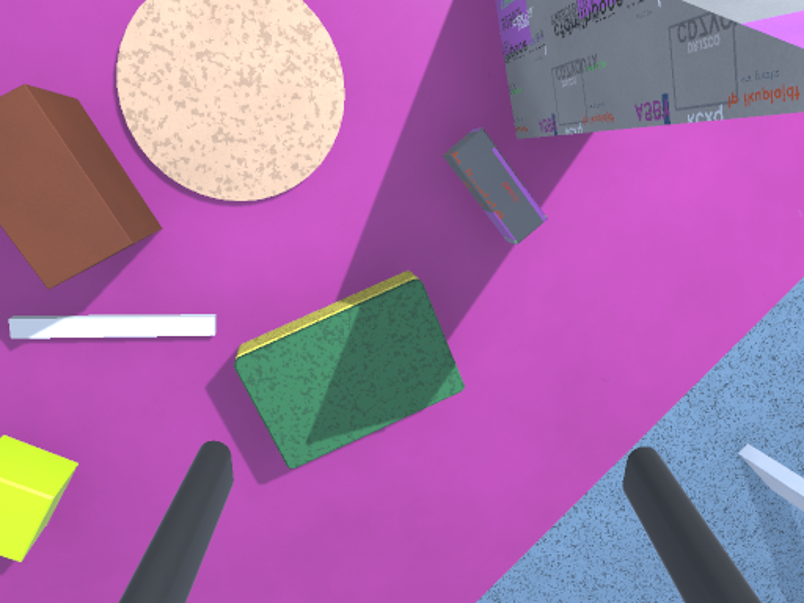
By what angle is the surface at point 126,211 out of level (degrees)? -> 90°.
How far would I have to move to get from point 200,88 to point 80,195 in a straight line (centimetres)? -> 7.3 centimeters.
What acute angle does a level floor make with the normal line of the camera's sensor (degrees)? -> 73°.
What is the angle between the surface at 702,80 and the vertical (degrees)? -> 0°.
